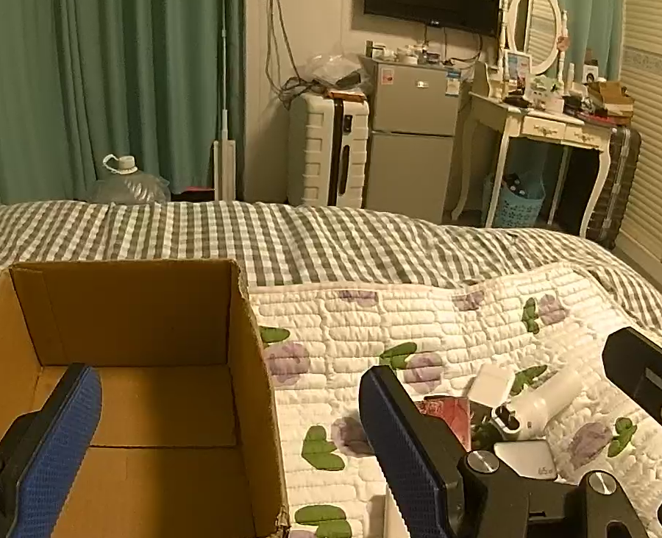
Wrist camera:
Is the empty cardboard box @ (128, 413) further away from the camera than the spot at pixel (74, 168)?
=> Nope
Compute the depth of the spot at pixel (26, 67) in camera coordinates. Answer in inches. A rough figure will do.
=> 55 inches
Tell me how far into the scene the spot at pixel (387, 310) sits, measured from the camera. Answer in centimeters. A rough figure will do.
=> 45 centimeters
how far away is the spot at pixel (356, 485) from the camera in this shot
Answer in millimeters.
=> 319 millimeters
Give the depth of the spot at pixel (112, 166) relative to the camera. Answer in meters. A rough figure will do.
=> 1.48 meters
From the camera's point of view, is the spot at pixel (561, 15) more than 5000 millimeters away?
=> Nope
